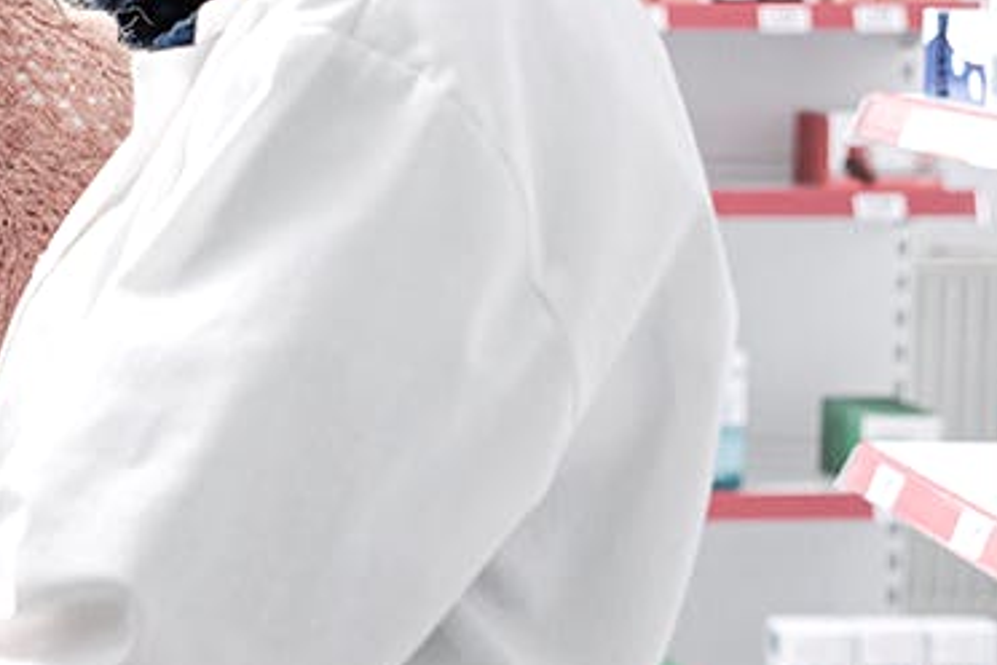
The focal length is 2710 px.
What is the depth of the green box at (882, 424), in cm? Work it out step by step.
Edges: (819, 466), (940, 420)
Real size ≈ 25.9 cm
Size in pixels = √((940 − 819)² + (466 − 420)²) = 129 px
Depth = focal length × real size ÷ size in pixels = 2710 × 25.9 ÷ 129 = 544.1 cm
